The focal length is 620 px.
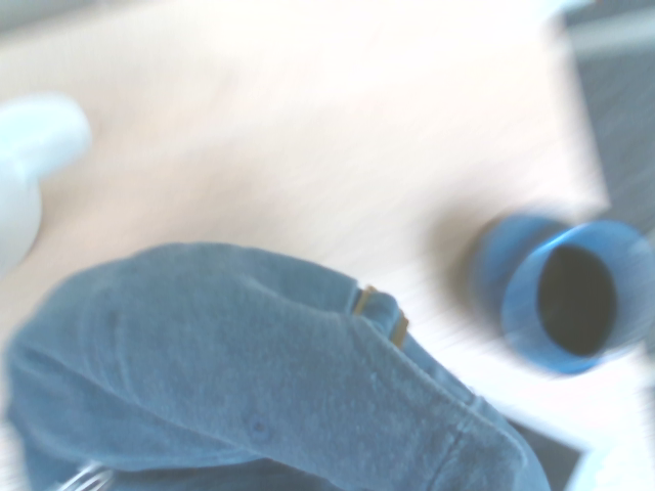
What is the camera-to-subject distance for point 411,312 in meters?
0.336

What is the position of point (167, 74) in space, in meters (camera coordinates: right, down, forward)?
(-0.080, -0.082, 0.308)

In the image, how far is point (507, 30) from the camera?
338mm

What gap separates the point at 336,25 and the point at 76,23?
12.7 cm

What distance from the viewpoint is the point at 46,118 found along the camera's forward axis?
11.48 inches

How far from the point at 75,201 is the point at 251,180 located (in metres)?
0.085

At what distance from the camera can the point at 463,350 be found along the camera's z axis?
34.2 centimetres

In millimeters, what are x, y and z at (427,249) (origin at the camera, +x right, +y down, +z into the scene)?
(53, 5, 334)

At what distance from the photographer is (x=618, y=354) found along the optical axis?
35.8cm

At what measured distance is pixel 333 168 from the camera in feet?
1.063

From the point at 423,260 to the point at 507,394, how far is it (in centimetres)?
9.0

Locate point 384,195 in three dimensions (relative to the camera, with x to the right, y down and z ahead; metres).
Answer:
(0.030, -0.023, 0.329)

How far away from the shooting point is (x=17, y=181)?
0.289 meters

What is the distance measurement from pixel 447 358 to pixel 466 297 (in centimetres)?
3.5

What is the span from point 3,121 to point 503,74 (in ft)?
0.822

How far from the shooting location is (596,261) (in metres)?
0.300

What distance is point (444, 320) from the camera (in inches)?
13.35

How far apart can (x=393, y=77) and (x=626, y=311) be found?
0.163 m
